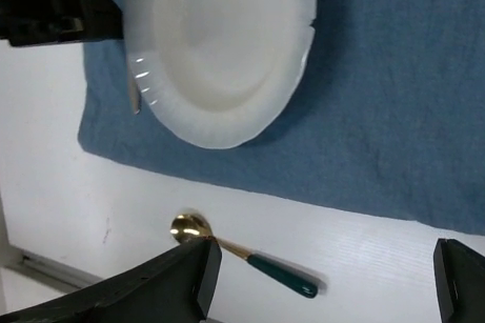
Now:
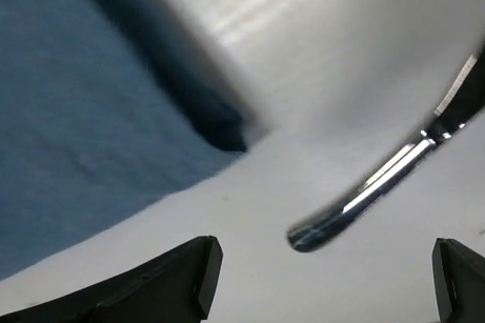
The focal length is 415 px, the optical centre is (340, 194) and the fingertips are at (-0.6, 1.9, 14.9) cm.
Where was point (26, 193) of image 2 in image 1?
[317, 154]
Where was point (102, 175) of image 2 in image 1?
[388, 182]
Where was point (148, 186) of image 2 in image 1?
[414, 210]
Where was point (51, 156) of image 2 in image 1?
[363, 149]
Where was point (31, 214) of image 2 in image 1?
[302, 166]
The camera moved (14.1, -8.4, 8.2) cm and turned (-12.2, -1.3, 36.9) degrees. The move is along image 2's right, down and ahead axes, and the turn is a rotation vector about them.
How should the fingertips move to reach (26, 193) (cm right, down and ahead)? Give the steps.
Match in image 1: (317, 154)
Lens distortion: small
Corrected for the turn = (317, 154) rotated by (12.2, 1.3, -36.9) degrees = (277, 88)
Disparity in x = 277 − 26 = 251 px
Pixels from centre = 277 − 340 = -63 px
Depth = (focal length × move right − pixels from centre × move ahead) / disparity = (415 × 14.1 − (-63) × 8.2) / 251 = (5851.5 − (-516.6)) / 251 = 6368.1 / 251 = 25.4 cm
Right of the camera ≈ -19.5 cm
Down from the camera ≈ -0.1 cm
Offset = (right, down, depth) − fingertips = (-19.5, -0.1, 25.4) − (-0.6, 1.9, 14.9) = (-18.9, -2.0, 10.5) cm
Between the fingers? no
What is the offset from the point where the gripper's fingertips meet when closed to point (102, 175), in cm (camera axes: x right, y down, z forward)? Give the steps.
Match in image 1: (388, 182)
Lens distortion: small
Corrected for the turn = (388, 182) rotated by (12.2, 1.3, -36.9) degrees = (353, 67)
Disparity in x = 353 − 102 = 251 px
Pixels from centre = 353 − 340 = 13 px
Depth = (focal length × move right − pixels from centre × move ahead) / disparity = (415 × 14.1 − 13 × 8.2) / 251 = (5851.5 − 106.6) / 251 = 5744.9 / 251 = 22.9 cm
Right of the camera ≈ -13.3 cm
Down from the camera ≈ -1.1 cm
Offset = (right, down, depth) − fingertips = (-13.3, -1.1, 22.9) − (-0.6, 1.9, 14.9) = (-12.7, -3.0, 8.0) cm
Between the fingers? no
